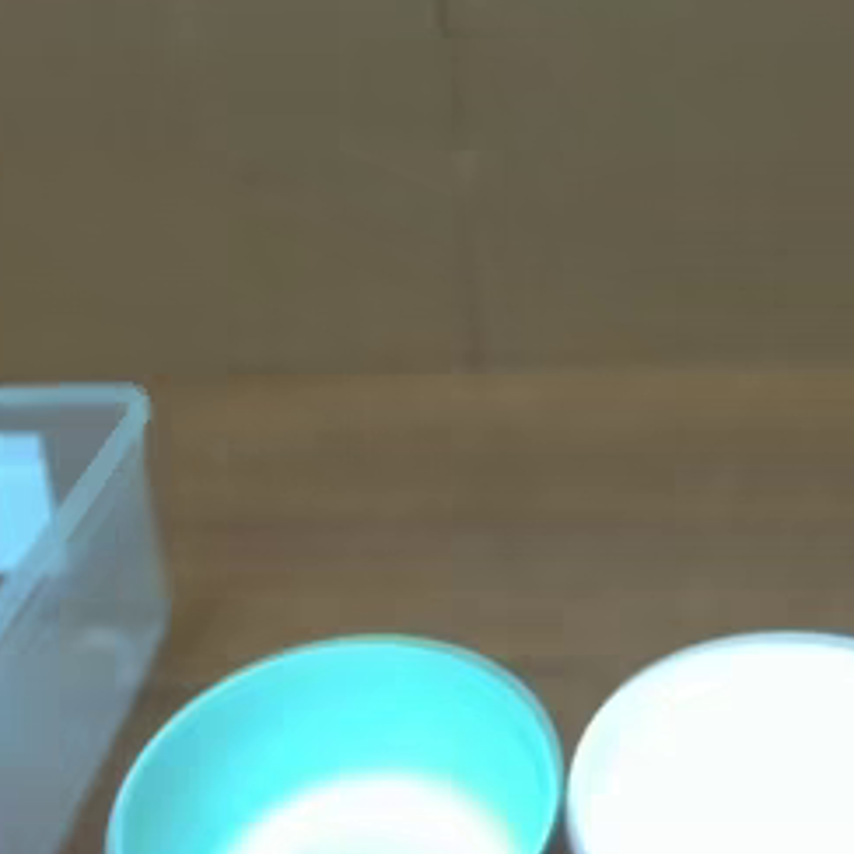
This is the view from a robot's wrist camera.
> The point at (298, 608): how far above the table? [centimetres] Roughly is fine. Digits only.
0
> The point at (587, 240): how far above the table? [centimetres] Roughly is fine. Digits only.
7
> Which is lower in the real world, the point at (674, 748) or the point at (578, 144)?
point at (674, 748)
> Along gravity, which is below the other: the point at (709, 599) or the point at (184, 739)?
point at (709, 599)
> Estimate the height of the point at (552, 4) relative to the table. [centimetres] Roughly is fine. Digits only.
20
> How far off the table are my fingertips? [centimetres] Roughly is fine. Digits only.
21
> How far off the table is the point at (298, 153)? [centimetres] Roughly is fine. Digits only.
13
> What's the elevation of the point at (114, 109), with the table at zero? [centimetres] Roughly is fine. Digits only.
16
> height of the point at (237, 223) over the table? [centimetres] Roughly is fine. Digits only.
9
